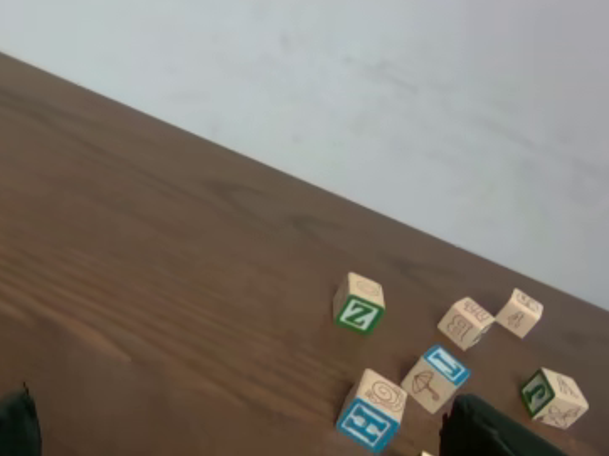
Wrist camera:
sideways offset the green-faced block at (362, 303) vs gripper
Answer:
Right: 91 mm
How far should I advance the hand so its fingertips are level with the green-faced block at (362, 303)?
Answer:
275 mm
